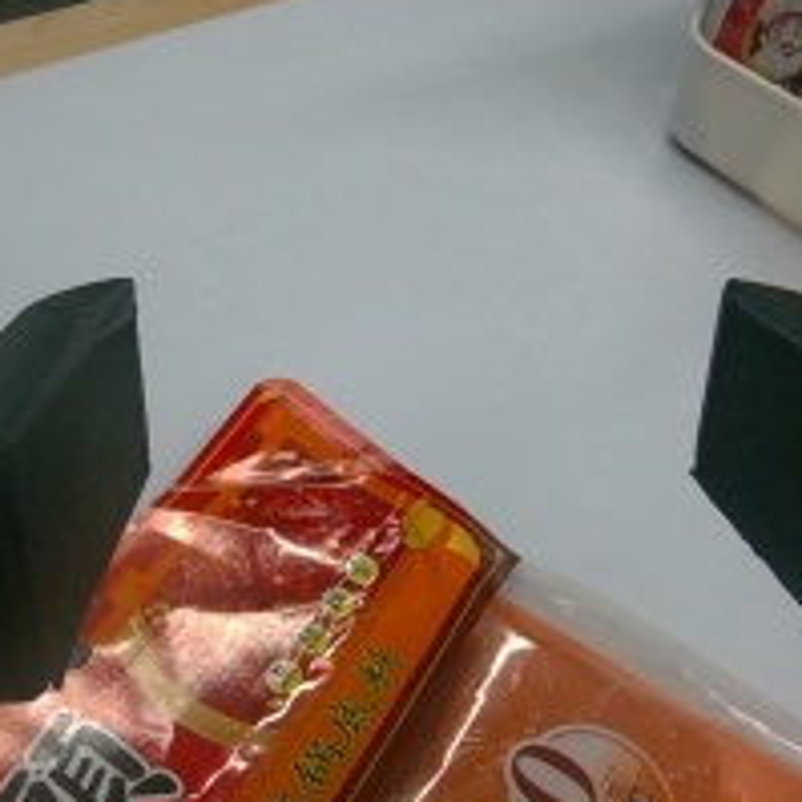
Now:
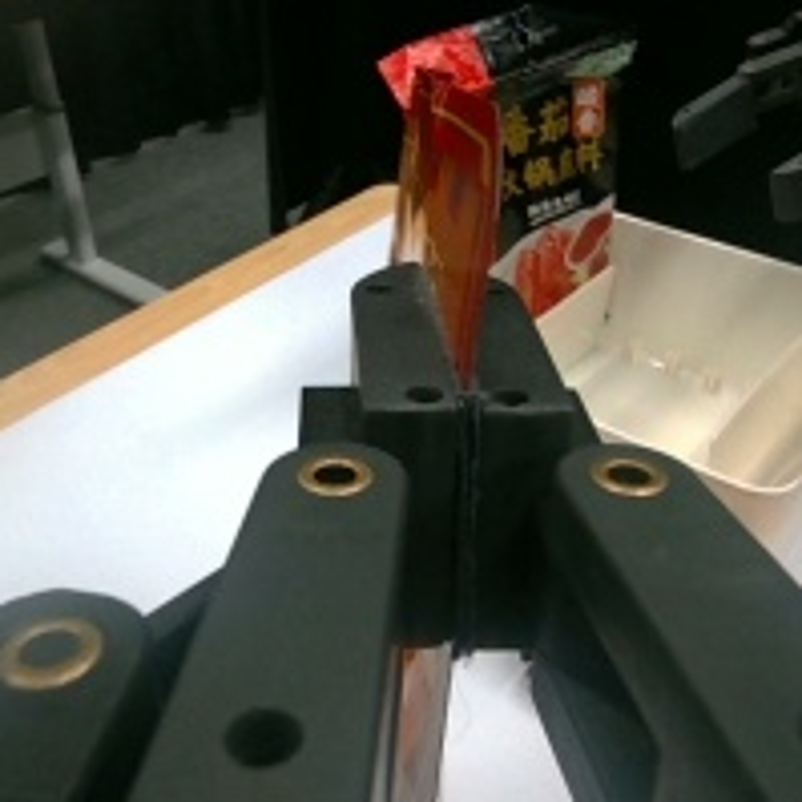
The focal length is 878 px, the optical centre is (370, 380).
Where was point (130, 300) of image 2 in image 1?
hidden
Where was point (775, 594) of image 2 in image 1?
on the gripper
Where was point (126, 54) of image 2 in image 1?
out of view
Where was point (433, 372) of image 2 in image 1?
moved
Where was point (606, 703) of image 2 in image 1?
on the gripper
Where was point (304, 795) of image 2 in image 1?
on the gripper
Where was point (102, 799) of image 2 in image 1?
on the gripper
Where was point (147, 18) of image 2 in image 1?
out of view
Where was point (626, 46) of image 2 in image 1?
out of view
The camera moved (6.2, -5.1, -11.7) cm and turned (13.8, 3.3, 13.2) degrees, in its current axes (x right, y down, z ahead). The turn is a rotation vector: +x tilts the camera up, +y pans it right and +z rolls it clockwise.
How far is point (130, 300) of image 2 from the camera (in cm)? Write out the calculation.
Same point in image 1: hidden, so can't triangulate
Depth ~ 194.2 cm
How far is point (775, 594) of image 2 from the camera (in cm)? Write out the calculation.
Same point in image 1: it moves with the camera, so can't triangulate
Depth ~ 6.1 cm
